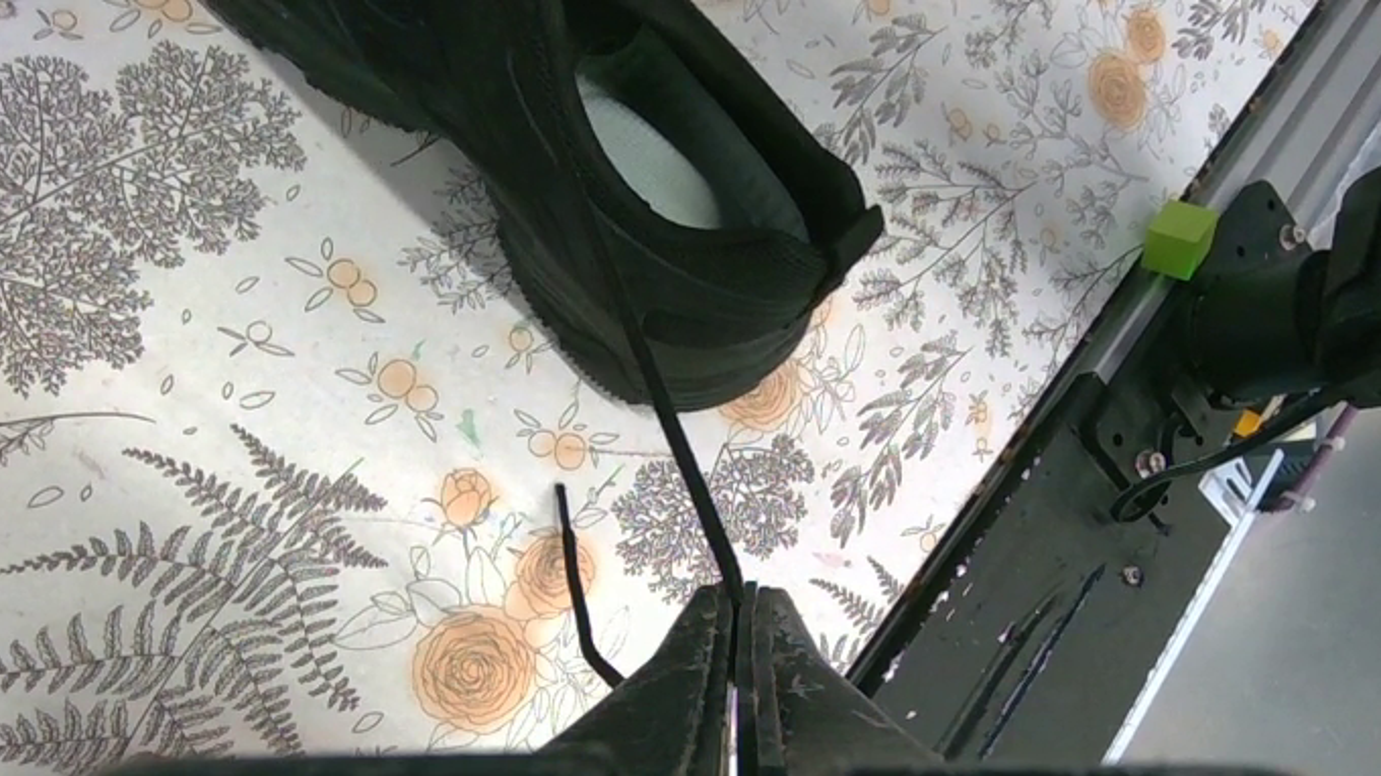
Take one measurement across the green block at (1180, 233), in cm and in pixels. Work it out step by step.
Real size ≈ 3.6 cm
Opposite edges: (1166, 275), (1190, 204)
Size in the image = √((1190 − 1166)² + (275 − 204)²) = 75 px
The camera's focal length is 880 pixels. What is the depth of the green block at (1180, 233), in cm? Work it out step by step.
Depth = focal length × real size / size in the image = 880 × 3.6 / 75 = 42.2 cm
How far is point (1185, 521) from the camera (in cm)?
43.5
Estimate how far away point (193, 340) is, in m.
0.260
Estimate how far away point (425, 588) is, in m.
0.285
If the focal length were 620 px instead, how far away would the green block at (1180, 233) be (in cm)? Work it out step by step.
Depth = focal length × real size / size in the image = 620 × 3.6 / 75 = 29.8 cm
